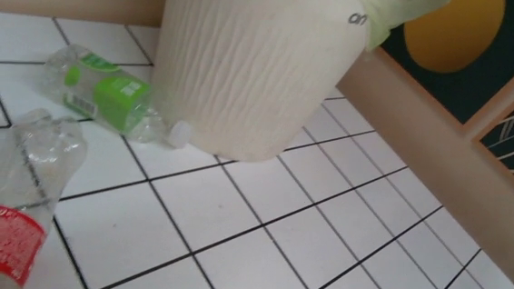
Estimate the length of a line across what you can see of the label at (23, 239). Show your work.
Physical size ≈ 5.1 cm
Opposite edges: (23, 214), (23, 285)
Size in pixels = 285 - 214 = 71 px
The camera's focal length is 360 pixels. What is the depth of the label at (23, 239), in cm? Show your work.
Depth = focal length · physical size / size in pixels = 360 · 5.1 / 71 = 25.9 cm
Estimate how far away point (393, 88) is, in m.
0.761
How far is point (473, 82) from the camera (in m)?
0.659
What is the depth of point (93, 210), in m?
0.346
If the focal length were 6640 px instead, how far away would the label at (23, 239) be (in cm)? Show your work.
Depth = focal length · physical size / size in pixels = 6640 · 5.1 / 71 = 477.0 cm
